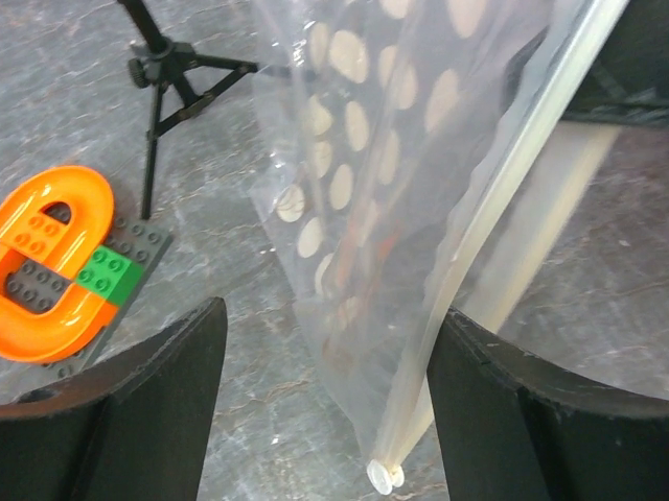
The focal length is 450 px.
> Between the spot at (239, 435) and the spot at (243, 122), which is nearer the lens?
the spot at (239, 435)
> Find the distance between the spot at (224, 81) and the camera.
0.367 m
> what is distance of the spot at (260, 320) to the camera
0.317 m
